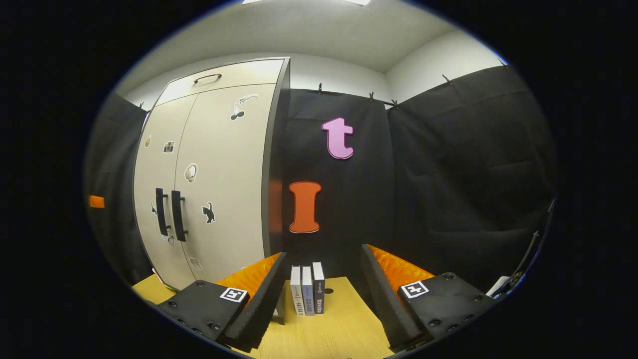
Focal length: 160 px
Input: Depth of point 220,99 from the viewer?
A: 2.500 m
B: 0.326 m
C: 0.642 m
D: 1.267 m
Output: B
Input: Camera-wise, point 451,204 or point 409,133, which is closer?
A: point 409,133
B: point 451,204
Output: B
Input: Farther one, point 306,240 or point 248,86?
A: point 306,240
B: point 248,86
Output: A
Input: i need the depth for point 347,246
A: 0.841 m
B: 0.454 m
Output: A
